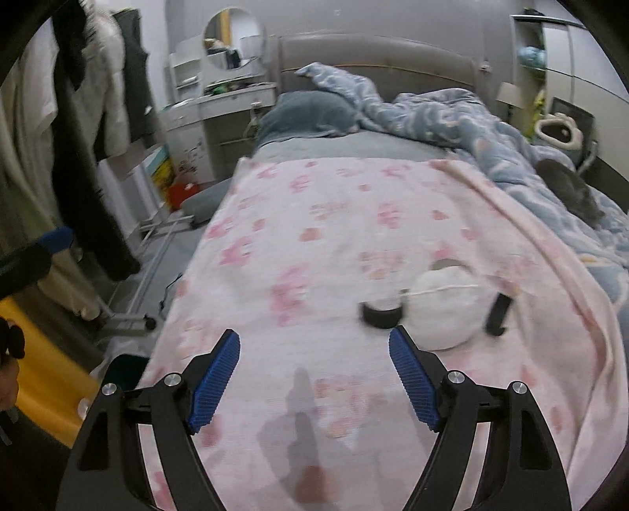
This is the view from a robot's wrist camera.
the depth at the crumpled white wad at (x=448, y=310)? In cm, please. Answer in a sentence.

It's roughly 16.7 centimetres from the lens.

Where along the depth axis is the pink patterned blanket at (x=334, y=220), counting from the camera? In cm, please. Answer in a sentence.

That's 33.9 centimetres.

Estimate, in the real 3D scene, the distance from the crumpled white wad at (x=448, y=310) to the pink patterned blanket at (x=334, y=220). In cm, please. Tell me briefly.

roughly 21.3 centimetres

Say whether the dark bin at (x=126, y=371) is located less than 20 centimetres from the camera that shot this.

nope

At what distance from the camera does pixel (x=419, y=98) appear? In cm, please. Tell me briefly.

Somewhere near 112.0 centimetres.

